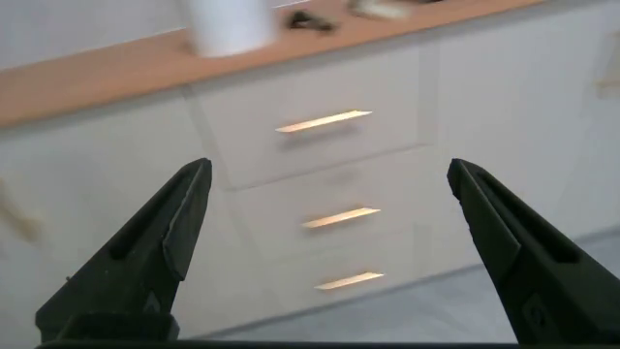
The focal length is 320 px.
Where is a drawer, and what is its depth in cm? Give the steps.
Location: (384, 183)
Edge pixels: (249, 227), (432, 183)
Size in pixels = √((432 - 249)² + (227 - 183)²) = 188 px
Actual size ≈ 40.9 cm
Distance from the camera = focal length · actual size / size in pixels = 320 · 40.9 / 188 = 69.6 cm
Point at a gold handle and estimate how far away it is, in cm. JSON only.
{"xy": [295, 127], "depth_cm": 54.9}
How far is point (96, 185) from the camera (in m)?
0.547
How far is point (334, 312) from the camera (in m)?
0.917
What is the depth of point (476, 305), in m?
0.868
